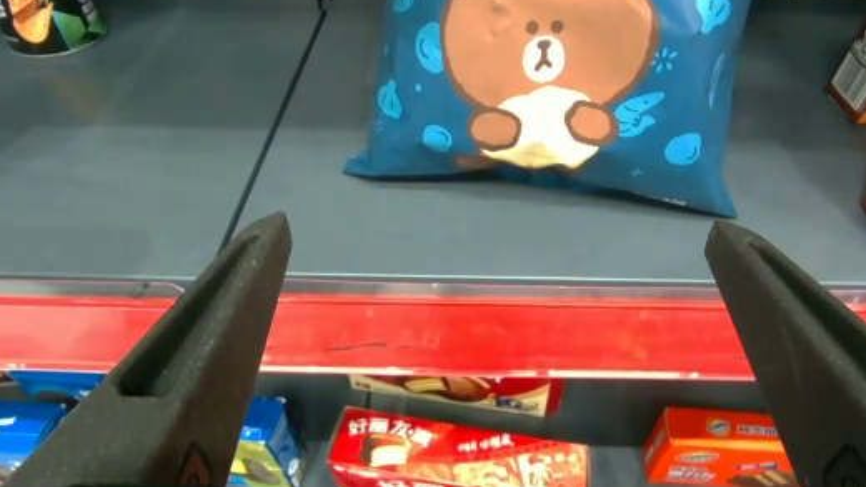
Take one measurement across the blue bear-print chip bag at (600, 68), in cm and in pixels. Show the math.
Actual size ≈ 16.1 cm
Opposite edges: (383, 45), (732, 82)
Size in the image = √((732 − 383)² + (82 − 45)²) = 351 px
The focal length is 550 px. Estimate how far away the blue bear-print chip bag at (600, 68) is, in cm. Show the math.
Distance from the camera = focal length × actual size ÷ size in the image = 550 × 16.1 ÷ 351 = 25.2 cm
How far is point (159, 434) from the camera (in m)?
0.069
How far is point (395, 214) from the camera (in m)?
0.300
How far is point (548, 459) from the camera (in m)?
0.526
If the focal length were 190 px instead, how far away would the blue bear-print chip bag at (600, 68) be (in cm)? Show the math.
Distance from the camera = focal length × actual size ÷ size in the image = 190 × 16.1 ÷ 351 = 8.7 cm
